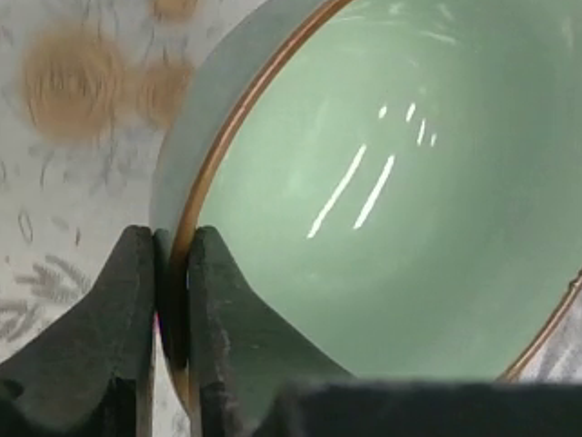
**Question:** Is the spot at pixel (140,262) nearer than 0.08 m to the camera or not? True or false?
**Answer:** False

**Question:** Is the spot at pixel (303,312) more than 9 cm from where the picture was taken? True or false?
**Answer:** True

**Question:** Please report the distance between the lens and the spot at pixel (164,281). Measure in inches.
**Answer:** Somewhere near 4 in.

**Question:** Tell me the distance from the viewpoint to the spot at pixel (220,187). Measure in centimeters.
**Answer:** Around 16 cm.

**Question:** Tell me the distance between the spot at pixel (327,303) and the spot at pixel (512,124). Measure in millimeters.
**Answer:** They're about 61 mm apart.

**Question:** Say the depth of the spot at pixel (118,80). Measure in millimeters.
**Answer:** 302 mm or so.

